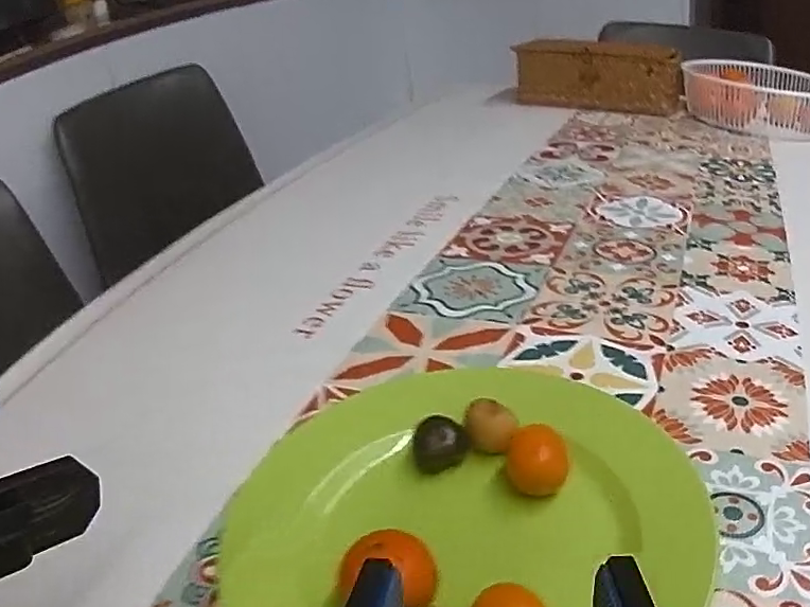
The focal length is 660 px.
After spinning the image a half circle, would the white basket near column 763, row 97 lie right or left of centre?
Left
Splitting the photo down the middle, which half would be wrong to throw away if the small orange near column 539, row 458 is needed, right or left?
Right
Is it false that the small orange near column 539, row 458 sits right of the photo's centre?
No
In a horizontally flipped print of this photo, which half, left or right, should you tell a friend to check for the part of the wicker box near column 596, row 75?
Left
